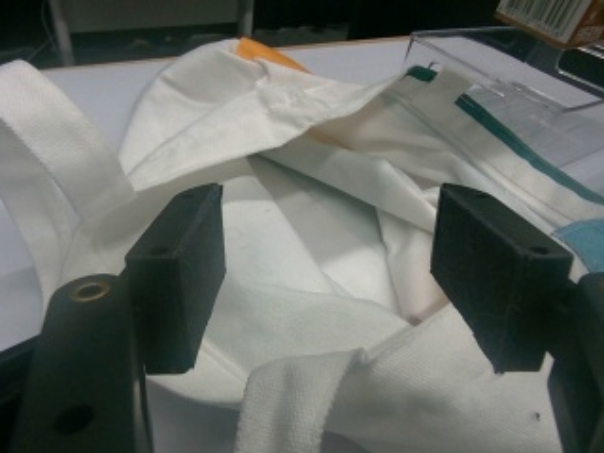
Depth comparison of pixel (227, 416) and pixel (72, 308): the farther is pixel (227, 416).
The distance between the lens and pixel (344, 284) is 24 centimeters.
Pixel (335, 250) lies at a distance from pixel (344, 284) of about 3 centimeters.
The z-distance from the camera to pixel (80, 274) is 18 centimeters.
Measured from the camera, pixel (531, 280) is 8 centimeters away.
